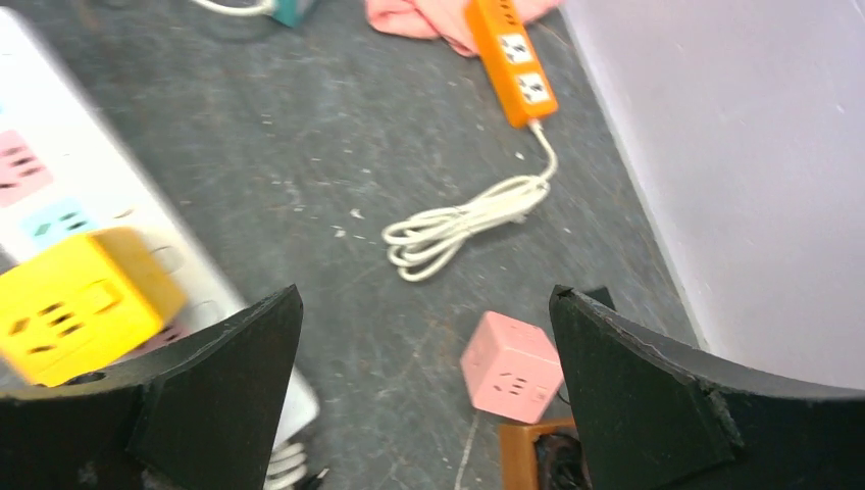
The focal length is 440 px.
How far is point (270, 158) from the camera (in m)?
0.396
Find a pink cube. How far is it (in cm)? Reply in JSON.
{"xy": [512, 368], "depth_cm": 33.5}
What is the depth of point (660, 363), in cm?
8.4
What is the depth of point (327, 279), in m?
0.381
